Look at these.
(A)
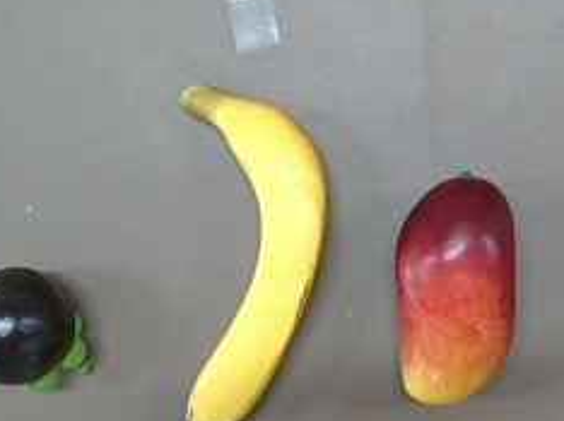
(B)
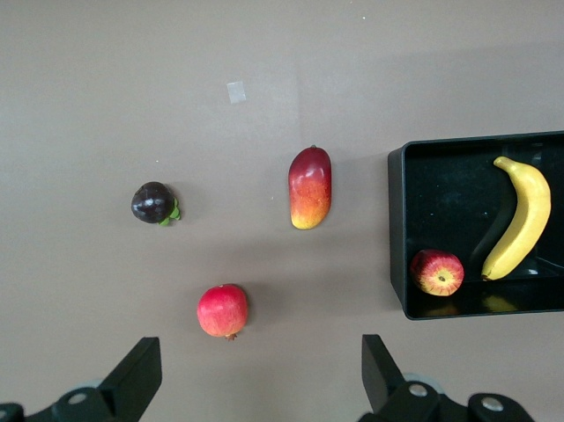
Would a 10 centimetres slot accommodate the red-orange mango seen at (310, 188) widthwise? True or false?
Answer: True.
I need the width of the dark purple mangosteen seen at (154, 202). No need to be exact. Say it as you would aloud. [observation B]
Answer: Six centimetres.
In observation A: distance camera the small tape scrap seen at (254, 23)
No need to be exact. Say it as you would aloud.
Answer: Fifty-one centimetres.
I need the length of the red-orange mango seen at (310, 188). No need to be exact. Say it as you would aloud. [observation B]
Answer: Twelve centimetres.
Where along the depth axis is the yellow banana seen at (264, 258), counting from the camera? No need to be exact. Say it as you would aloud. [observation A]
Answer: Forty-nine centimetres.
